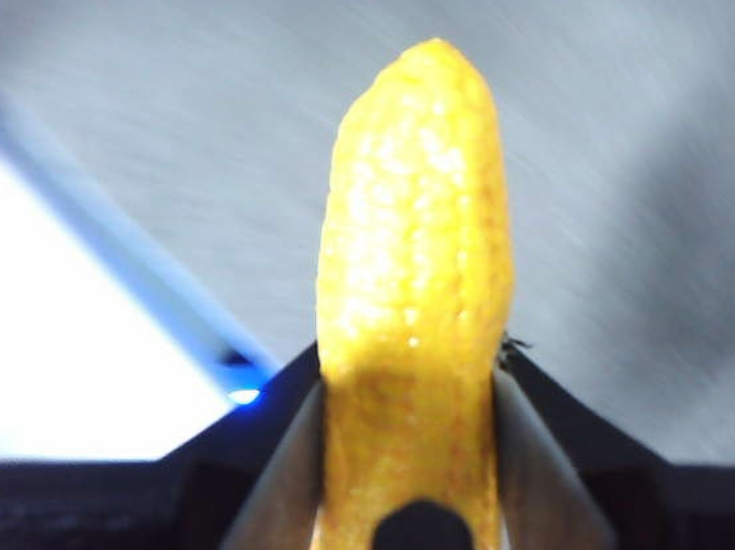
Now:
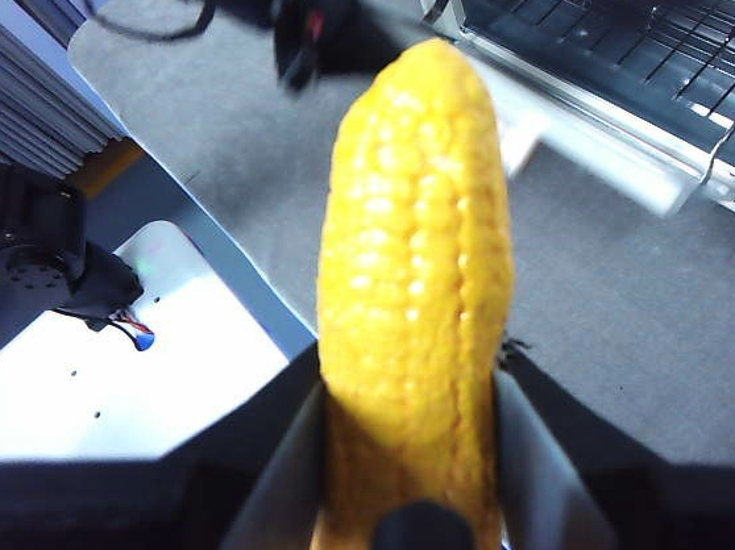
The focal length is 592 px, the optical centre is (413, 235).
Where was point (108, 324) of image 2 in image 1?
out of view
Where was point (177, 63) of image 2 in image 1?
out of view
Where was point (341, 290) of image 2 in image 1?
moved
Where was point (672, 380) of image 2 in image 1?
[677, 310]
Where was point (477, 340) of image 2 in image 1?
moved
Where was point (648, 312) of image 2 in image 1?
[647, 203]
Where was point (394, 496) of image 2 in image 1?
moved
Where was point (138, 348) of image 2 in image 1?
out of view
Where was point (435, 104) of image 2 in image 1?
moved
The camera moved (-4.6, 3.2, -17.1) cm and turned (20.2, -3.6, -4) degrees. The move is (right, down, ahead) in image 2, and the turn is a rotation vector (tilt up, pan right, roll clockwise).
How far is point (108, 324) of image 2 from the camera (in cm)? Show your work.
Same point in image 1: out of view, so can't triangulate
Depth by eye ≈ 51.7 cm
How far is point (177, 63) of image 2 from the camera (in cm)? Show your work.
Same point in image 1: out of view, so can't triangulate
Depth by eye ≈ 67.4 cm
